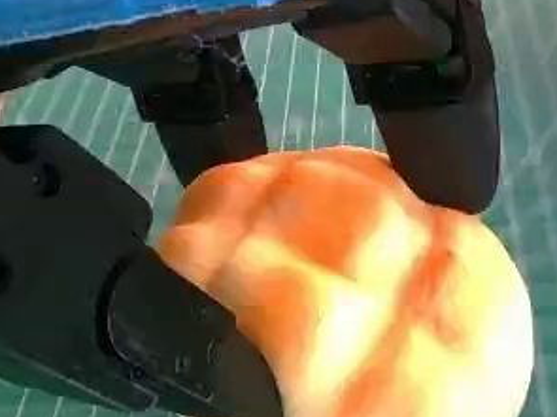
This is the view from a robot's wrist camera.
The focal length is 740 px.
Q1. Is the spot at (522, 80) or the spot at (344, 408) the nearer one?
A1. spot at (344, 408)

Q2. How far are the roll at (365, 323) and the spot at (397, 183) from each other? (in centimeters) Number only.
A2. 2.8

Q3. between the spot at (46, 83) and the roll at (365, 323) which is further from camera
A3. spot at (46, 83)

Q4. Say how far the spot at (236, 283) is from the spot at (270, 302). (in centimeters) Number only.
A4. 0.7

Q5. Tell me the distance from the viewpoint to the spot at (236, 283). (in centimeters) Number only.
A5. 12.0

Q6. Give me the range from the camera to the spot at (418, 255). (in centimeters) Number only.
A6. 12.5

